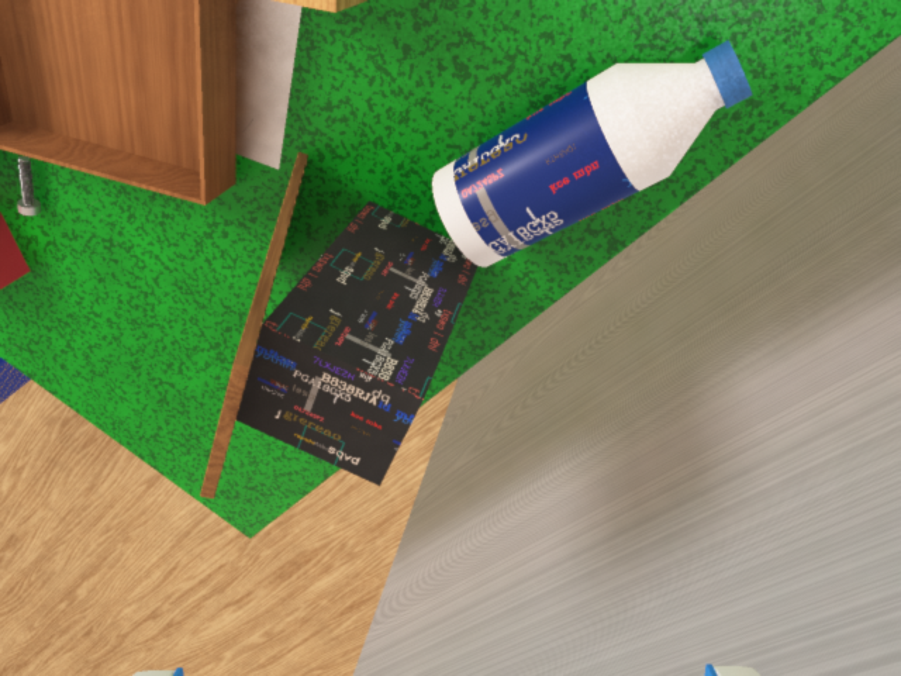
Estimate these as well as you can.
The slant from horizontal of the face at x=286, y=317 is 90°.
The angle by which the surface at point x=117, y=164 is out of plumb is 0°.
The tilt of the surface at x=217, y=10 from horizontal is 90°.
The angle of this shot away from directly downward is 35°.
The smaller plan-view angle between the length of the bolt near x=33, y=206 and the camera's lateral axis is 74°.
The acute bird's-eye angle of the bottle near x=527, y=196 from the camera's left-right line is 34°.
